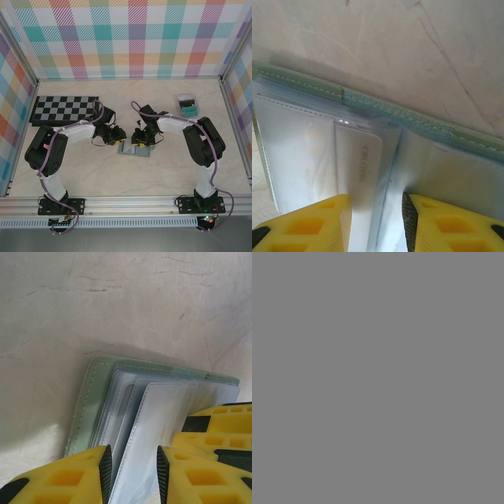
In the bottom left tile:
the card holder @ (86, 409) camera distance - 10.4 centimetres.
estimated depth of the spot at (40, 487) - 5.8 centimetres.
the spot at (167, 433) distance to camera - 14.2 centimetres.
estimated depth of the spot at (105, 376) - 10.3 centimetres.
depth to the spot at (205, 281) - 12.2 centimetres.
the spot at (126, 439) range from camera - 11.5 centimetres.
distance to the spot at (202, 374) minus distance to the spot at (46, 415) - 5.8 centimetres.
